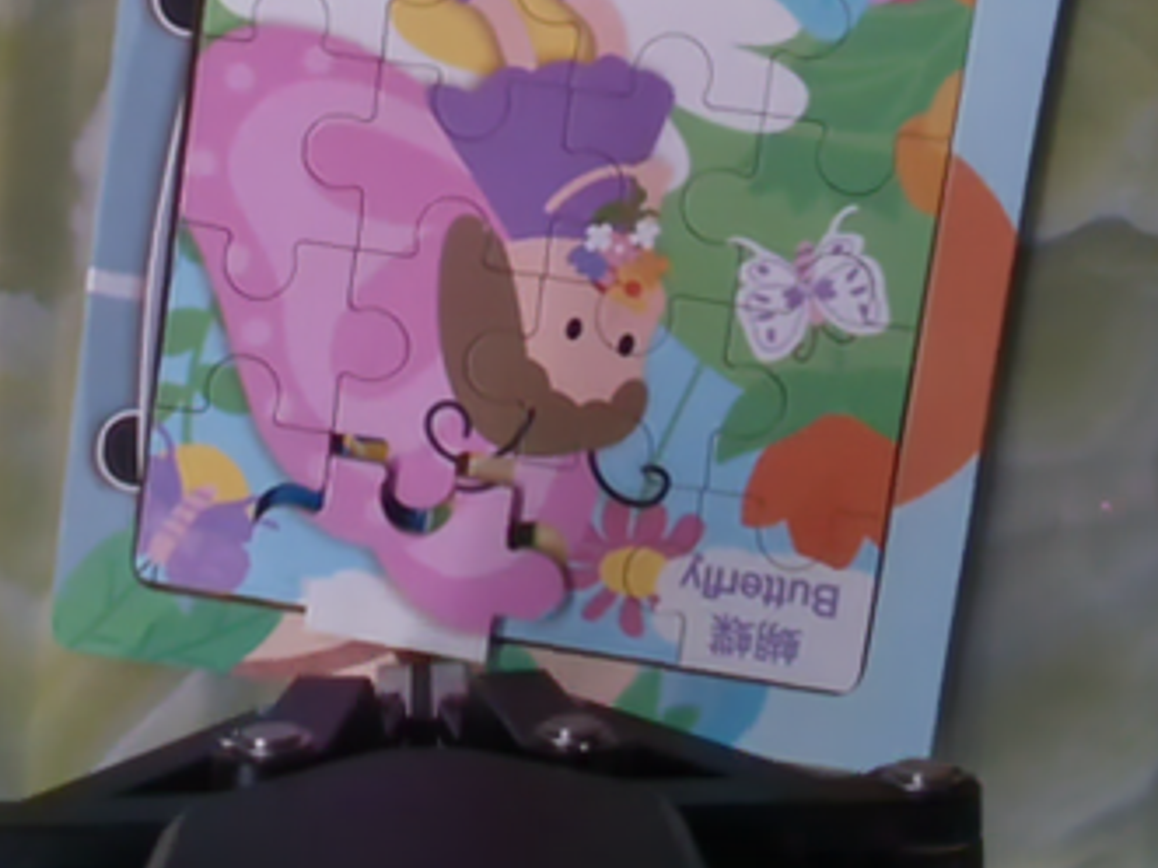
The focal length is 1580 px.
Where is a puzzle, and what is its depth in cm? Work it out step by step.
Pixel: (544, 204)
Edges: (105, 202), (998, 310)
Size in pixels = √((998 − 105)² + (310 − 202)²) = 900 px
Actual size ≈ 14.7 cm
Distance from the camera = focal length × actual size / size in pixels = 1580 × 14.7 / 900 = 25.8 cm
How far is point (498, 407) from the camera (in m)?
0.26
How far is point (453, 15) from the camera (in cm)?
25.4
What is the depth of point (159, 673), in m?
0.27
